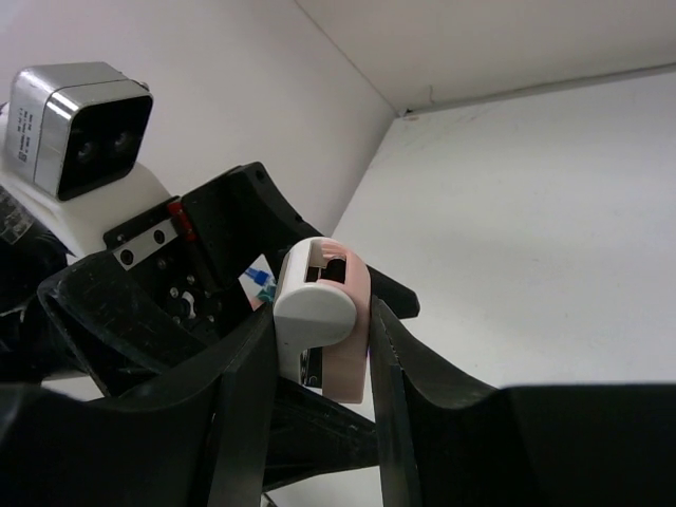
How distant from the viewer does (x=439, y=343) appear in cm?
52.4

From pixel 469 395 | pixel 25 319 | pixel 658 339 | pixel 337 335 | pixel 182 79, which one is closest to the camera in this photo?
pixel 469 395

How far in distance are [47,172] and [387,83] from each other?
2.526 feet

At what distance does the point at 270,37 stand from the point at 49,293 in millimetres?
710

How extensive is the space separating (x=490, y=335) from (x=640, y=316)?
0.148m

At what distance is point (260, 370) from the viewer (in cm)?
10.8

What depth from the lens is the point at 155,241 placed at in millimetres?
183

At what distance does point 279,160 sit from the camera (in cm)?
75.4

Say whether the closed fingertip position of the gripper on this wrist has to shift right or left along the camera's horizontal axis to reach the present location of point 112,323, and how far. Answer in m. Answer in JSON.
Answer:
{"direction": "left", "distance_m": 0.065}

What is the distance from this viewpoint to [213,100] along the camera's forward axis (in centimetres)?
67.6

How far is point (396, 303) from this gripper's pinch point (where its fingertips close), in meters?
0.083

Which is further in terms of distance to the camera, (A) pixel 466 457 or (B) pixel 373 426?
(B) pixel 373 426

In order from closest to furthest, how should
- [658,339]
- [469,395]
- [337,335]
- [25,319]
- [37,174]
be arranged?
1. [469,395]
2. [337,335]
3. [37,174]
4. [25,319]
5. [658,339]

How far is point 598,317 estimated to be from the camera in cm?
41.8

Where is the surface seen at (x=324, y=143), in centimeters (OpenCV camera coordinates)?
(-2.9, -21.8, 80.5)

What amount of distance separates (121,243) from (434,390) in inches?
5.76

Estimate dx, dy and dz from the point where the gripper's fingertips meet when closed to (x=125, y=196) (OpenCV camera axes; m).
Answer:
(-0.089, -0.045, 0.033)

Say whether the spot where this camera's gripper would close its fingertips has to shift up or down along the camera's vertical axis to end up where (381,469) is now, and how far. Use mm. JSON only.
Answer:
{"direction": "down", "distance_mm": 37}

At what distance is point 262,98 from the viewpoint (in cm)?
72.3

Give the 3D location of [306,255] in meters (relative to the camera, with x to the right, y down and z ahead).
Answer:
(-0.011, 0.000, 0.138)

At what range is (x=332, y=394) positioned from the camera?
14.9 centimetres

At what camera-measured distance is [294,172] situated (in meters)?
0.774

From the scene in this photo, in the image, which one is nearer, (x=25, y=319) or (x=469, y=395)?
(x=469, y=395)

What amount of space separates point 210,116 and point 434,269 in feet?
1.417

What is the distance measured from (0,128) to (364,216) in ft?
2.056

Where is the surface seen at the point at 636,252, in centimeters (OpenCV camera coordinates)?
(30.4, -0.4, 42.4)

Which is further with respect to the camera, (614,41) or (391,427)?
(614,41)
